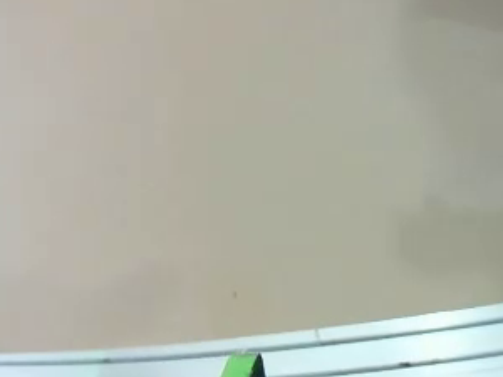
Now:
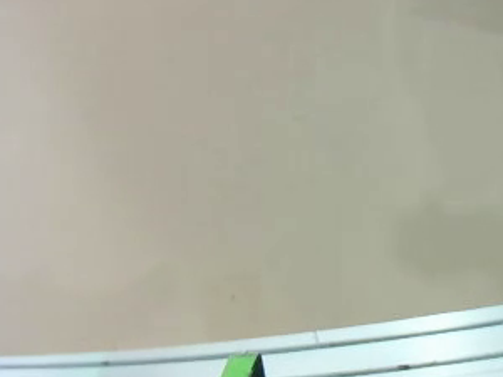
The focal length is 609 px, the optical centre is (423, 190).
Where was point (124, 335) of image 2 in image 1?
[125, 333]
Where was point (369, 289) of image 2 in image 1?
[370, 287]
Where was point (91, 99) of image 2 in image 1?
[91, 97]
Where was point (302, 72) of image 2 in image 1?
[303, 70]
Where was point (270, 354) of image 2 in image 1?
[271, 352]
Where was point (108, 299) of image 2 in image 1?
[108, 296]
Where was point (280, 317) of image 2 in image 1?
[281, 315]
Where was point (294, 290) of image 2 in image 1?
[294, 288]
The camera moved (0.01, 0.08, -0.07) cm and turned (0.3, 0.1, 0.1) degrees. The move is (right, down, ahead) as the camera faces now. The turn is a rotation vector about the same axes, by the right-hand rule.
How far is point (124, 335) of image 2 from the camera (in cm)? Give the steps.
Match in image 1: (125, 333)
Lens distortion: too large to triangulate
Depth ≈ 38.7 cm
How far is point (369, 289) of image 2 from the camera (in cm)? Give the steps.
Match in image 1: (370, 287)
Lens distortion: small
Corrected for the turn = (370, 287) rotated by (-0.3, -0.1, -0.1) degrees = (369, 290)
Shift in y = 290 − 289 = 1 px, too small to triangulate
Depth ≈ 36.8 cm
